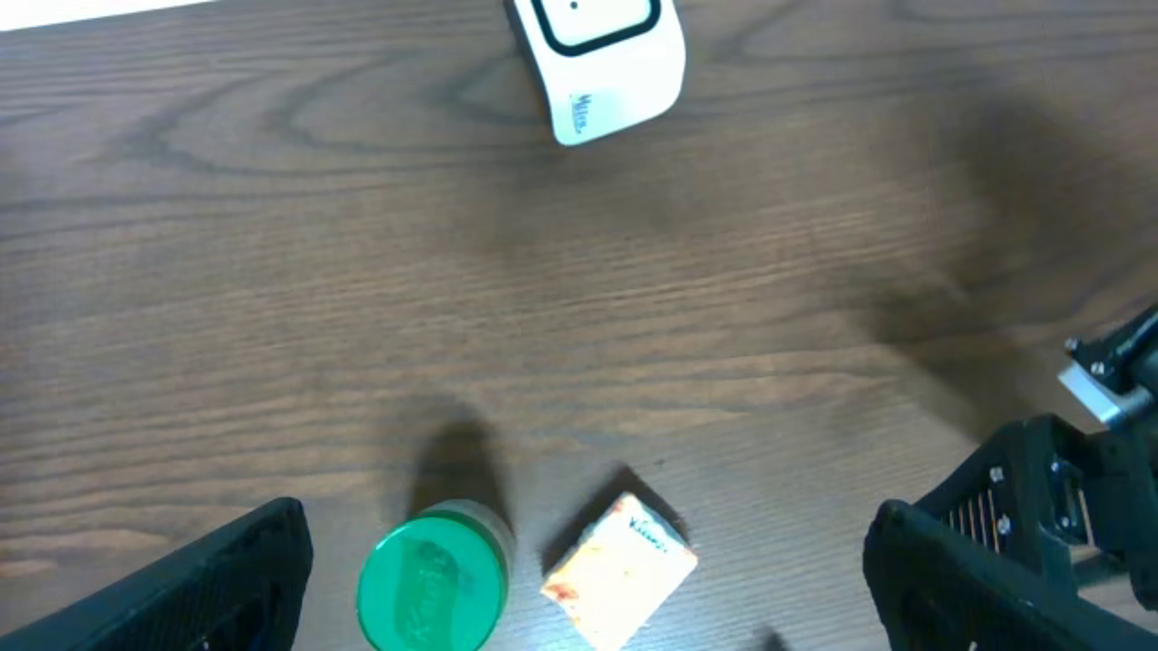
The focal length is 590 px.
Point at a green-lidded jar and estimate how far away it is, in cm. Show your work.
Location: (436, 570)
Opposite edges: (360, 575), (509, 575)
Apparent size = 509 - 360 = 149 px
Actual size ≈ 6.5 cm
Depth = focal length · actual size / apparent size = 590 · 6.5 / 149 = 25.7 cm
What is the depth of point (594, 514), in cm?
34.8
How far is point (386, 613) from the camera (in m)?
0.255
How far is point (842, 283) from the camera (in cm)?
38.2
